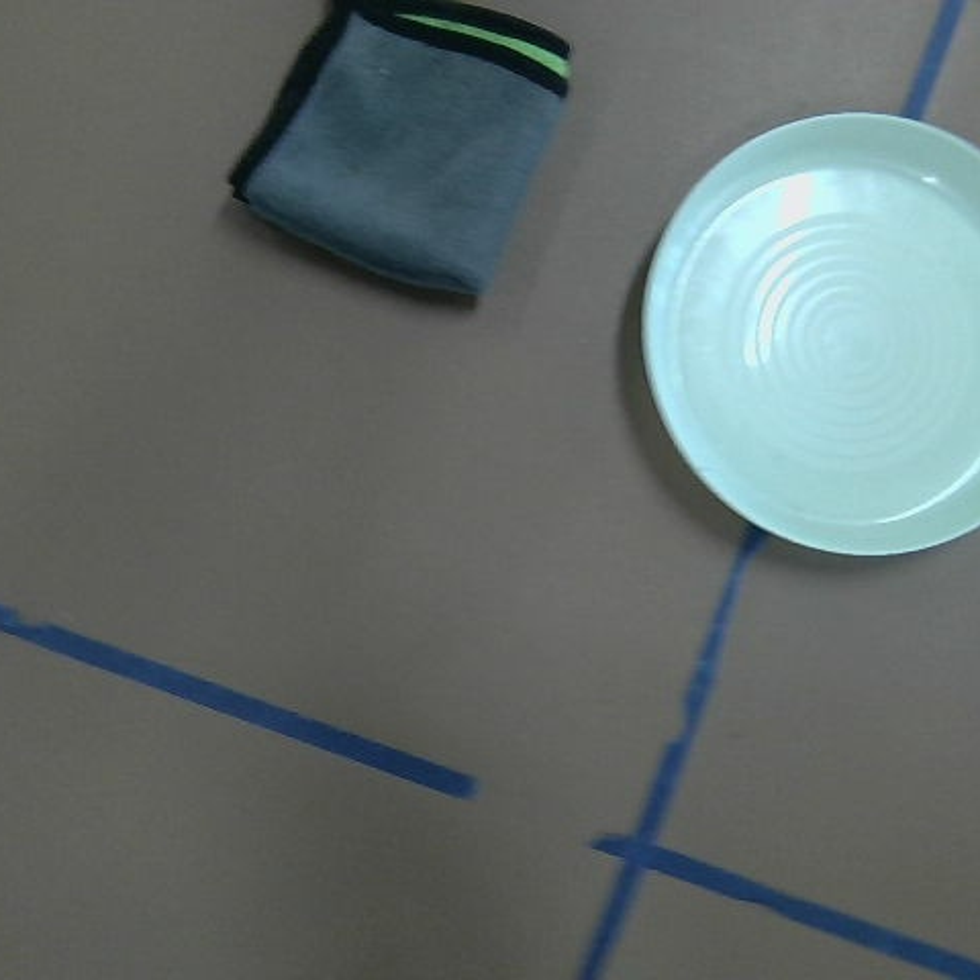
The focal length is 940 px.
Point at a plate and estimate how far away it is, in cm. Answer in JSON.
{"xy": [864, 331], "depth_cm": 40.2}
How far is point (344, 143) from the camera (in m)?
0.379
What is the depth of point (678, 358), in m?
0.391
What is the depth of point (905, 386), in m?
0.401
